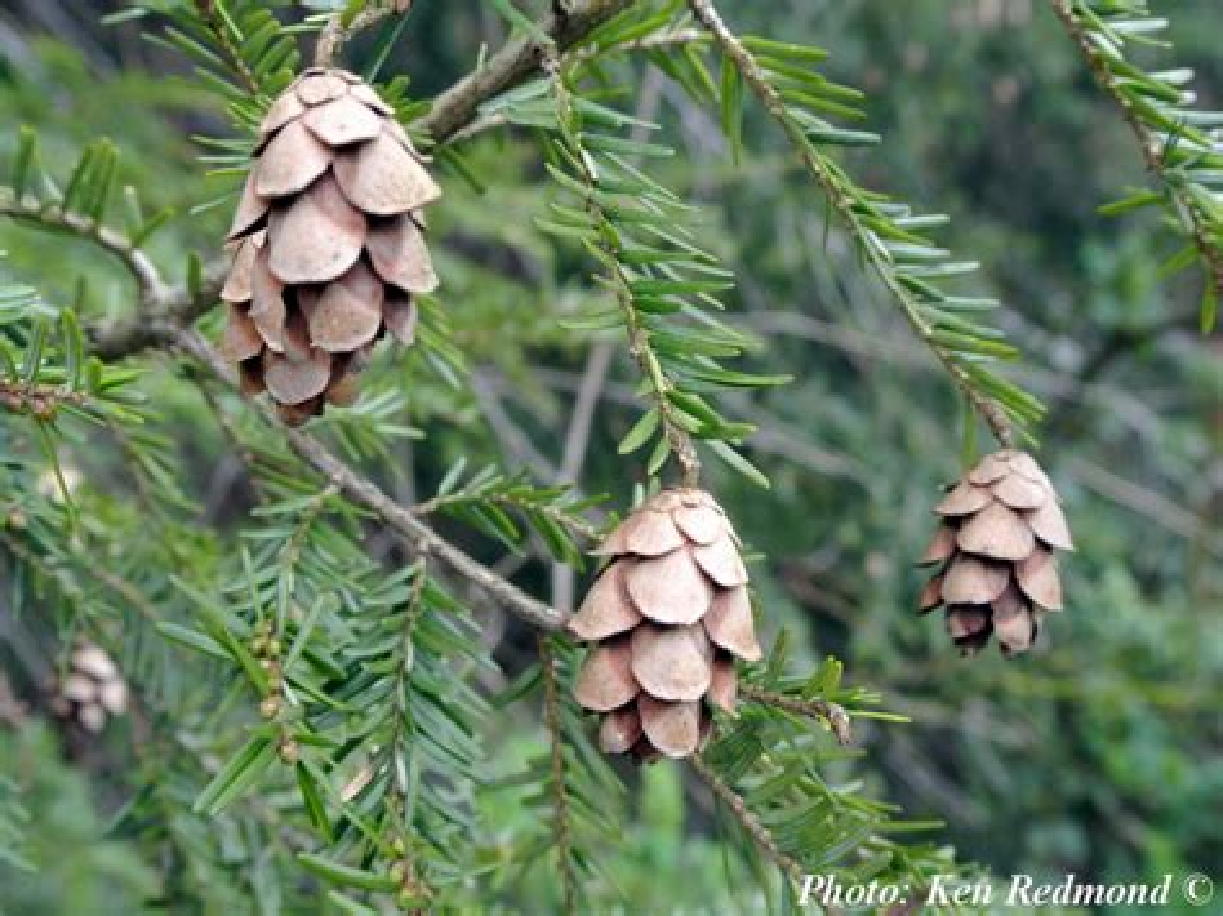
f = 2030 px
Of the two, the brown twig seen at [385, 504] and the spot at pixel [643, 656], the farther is the brown twig seen at [385, 504].
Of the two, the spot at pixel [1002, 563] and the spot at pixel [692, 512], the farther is the spot at pixel [1002, 563].
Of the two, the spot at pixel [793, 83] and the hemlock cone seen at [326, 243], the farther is the spot at pixel [793, 83].
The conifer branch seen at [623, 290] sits 152 mm from the camera.
